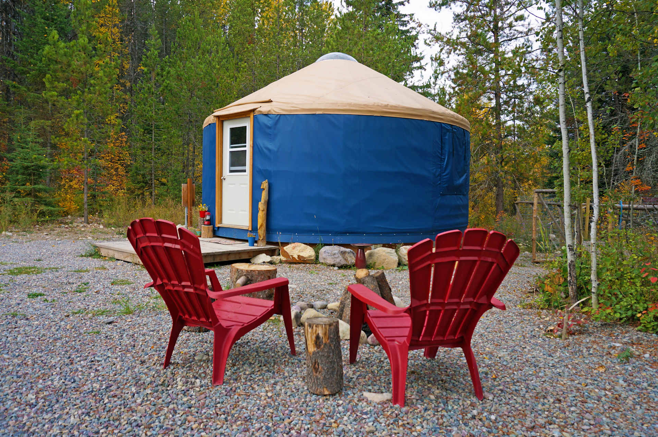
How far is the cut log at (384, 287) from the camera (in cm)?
286.5
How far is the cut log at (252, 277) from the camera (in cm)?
314.8
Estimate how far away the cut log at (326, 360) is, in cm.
193.7
